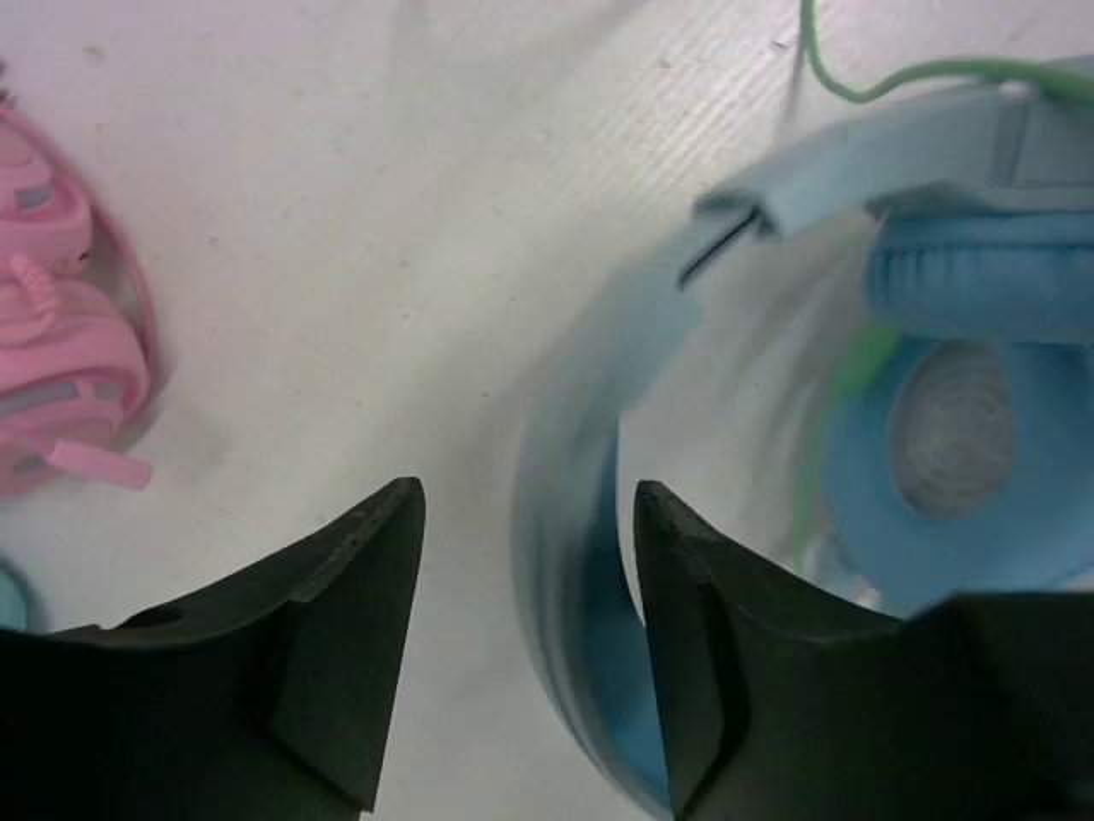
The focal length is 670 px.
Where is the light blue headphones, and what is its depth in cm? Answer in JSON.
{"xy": [975, 175], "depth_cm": 10.8}
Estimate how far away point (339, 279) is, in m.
0.278
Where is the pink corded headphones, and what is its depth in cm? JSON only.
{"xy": [77, 368], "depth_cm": 23.6}
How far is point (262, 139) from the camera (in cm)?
26.6
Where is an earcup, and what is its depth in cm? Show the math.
Position in the image: (1009, 277)
Edges: (979, 216), (979, 339)
Apparent size = 339 - 216 = 123 px
Real size ≈ 2.2 cm
Distance from the camera = focal length × real size / apparent size = 670 × 2.2 / 123 = 12.0 cm
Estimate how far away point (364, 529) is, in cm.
11.1
